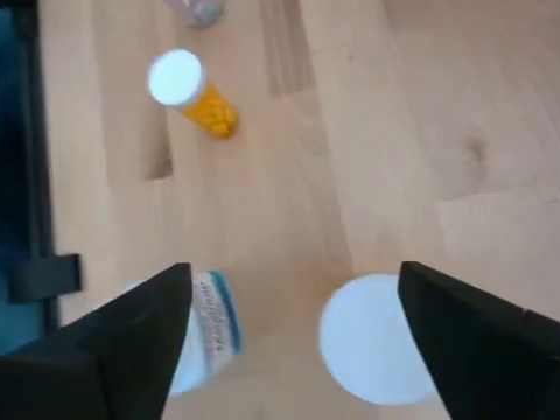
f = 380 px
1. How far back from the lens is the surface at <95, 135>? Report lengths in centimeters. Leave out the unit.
24.0
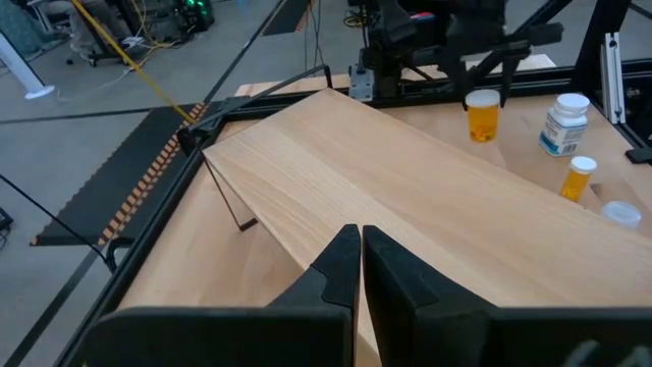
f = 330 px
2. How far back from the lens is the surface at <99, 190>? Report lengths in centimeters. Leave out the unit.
205.9
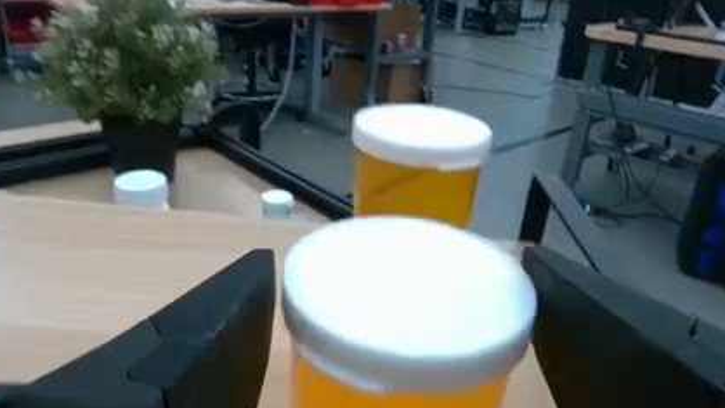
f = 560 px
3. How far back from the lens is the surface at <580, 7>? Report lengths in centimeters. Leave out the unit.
404.0
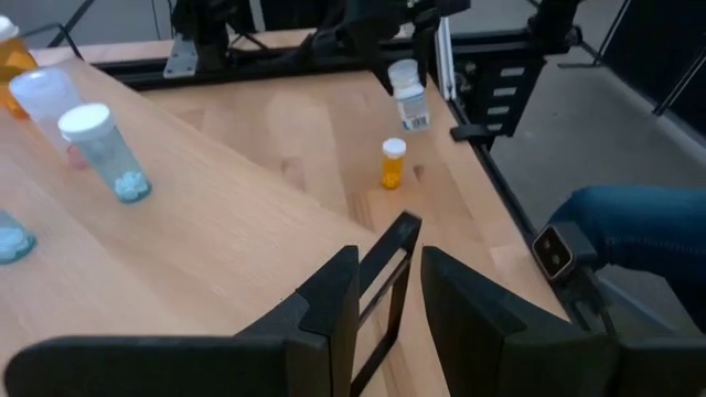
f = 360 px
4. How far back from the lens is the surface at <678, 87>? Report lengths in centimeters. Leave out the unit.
193.5
